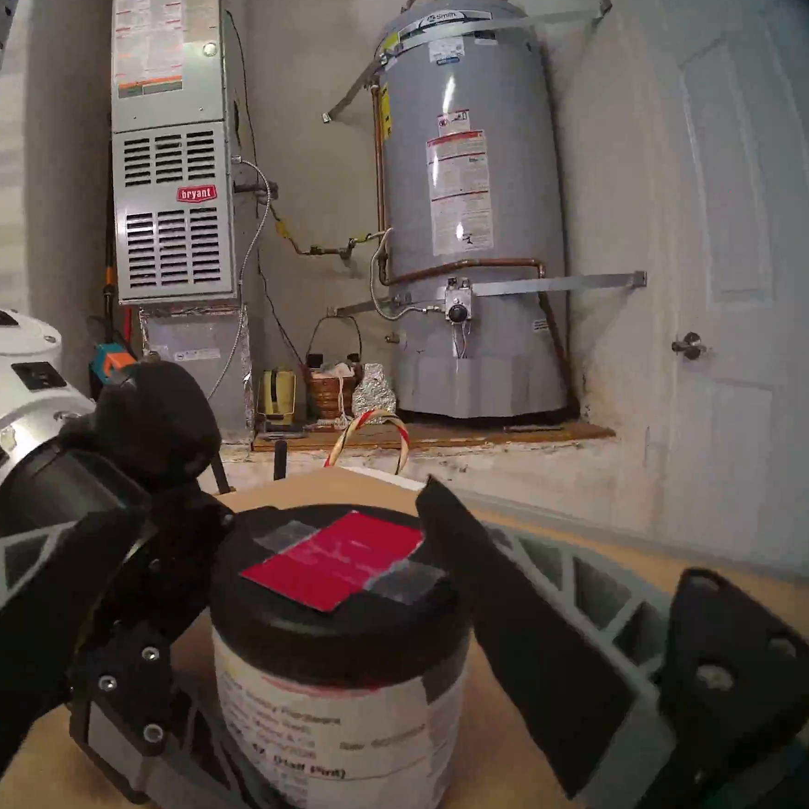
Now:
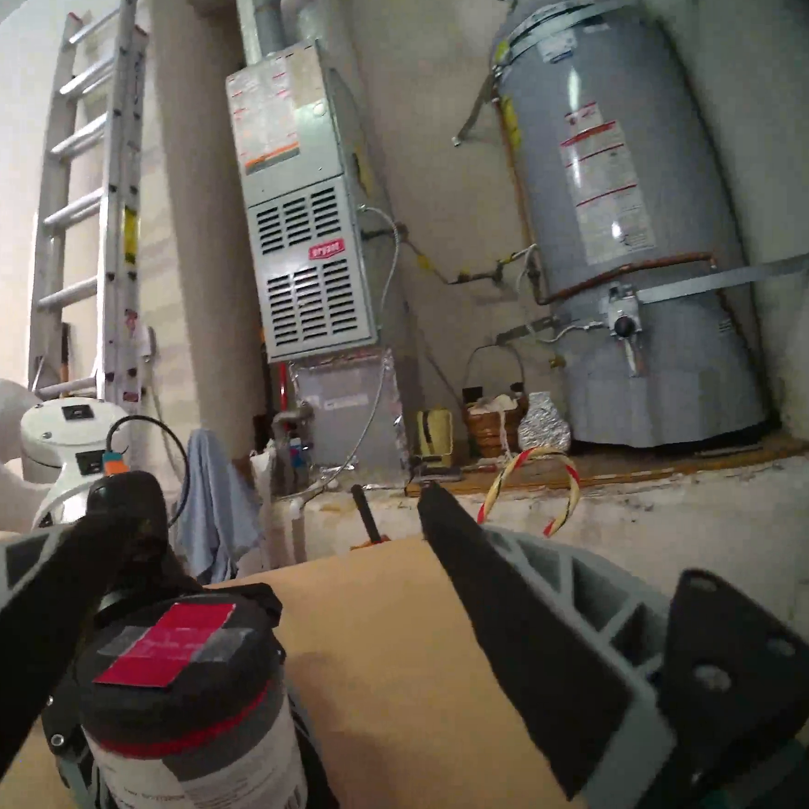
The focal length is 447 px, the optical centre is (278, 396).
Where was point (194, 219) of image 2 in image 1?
[49, 134]
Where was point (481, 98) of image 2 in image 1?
[360, 82]
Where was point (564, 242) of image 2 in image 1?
[415, 231]
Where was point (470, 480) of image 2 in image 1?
[311, 437]
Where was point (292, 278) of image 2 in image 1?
[155, 217]
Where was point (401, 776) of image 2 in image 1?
hidden
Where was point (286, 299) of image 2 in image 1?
[147, 239]
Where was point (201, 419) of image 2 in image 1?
hidden
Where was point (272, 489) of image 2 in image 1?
hidden
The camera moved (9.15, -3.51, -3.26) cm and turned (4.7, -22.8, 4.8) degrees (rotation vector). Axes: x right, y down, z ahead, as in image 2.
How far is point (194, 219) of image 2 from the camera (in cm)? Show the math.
Same point in image 1: (49, 134)
Lens distortion: too large to triangulate
Estimated depth ≈ 163.8 cm
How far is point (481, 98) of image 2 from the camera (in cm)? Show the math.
Same point in image 1: (360, 82)
Lens distortion: too large to triangulate
Estimated depth ≈ 151.6 cm
